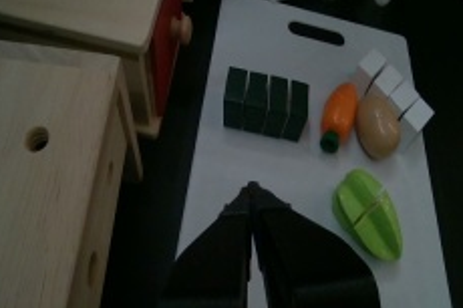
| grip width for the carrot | 3.3cm |
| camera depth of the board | 33.7cm |
